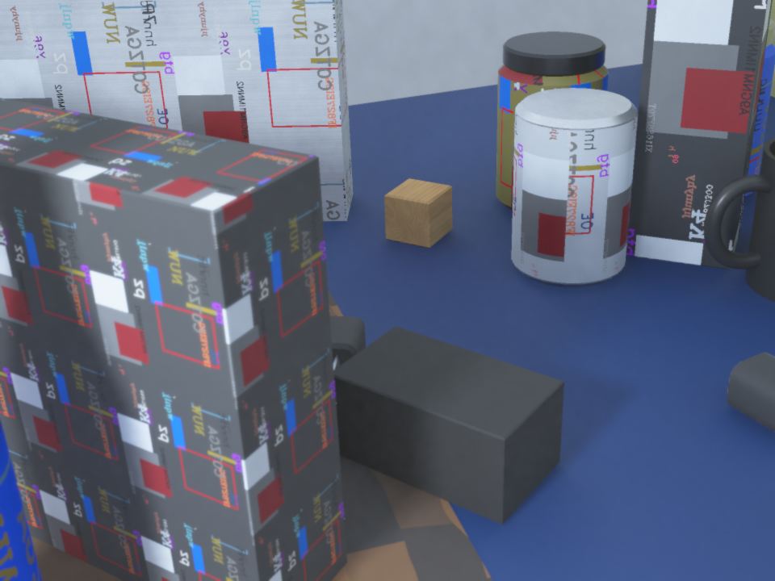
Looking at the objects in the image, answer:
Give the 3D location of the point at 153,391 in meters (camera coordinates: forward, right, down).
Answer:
(0.345, -0.081, 0.035)

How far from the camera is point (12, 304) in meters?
0.369

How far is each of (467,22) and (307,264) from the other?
2890 millimetres

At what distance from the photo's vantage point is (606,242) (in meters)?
0.617

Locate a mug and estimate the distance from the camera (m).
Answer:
(761, 229), 0.601 m

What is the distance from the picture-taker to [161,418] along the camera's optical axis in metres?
0.349

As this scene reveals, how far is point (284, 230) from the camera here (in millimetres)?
325

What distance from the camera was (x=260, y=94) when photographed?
69.5 centimetres

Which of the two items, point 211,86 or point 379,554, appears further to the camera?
point 211,86

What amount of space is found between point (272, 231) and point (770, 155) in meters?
0.378

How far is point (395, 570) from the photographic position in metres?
0.412

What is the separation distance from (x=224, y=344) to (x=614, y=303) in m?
0.352

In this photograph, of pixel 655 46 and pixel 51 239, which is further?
pixel 655 46

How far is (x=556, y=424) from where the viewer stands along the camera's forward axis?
456 mm

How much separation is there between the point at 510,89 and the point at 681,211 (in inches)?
5.82

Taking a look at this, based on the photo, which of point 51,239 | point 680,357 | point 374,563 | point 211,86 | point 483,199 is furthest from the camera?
point 483,199

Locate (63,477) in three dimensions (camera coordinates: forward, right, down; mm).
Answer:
(402, -131, 76)

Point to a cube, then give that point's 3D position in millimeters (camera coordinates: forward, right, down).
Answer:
(418,212), at (680, 21, -53)

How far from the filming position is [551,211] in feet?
1.993
